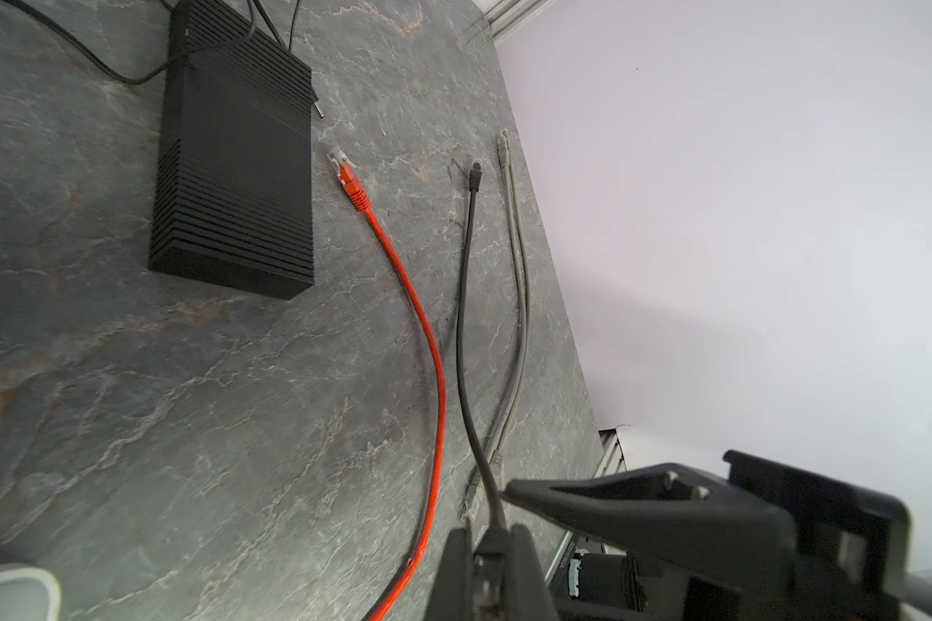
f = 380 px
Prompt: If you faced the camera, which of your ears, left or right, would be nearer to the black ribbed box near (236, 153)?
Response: right

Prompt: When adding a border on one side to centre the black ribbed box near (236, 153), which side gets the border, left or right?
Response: left

